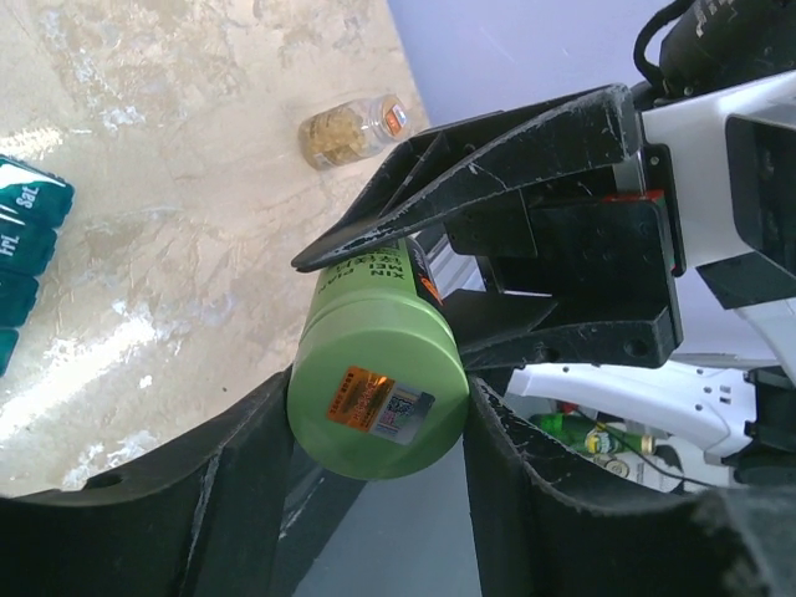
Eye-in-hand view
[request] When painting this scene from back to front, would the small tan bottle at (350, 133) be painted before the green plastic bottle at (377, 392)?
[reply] yes
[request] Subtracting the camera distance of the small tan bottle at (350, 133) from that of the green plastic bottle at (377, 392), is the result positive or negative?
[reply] negative
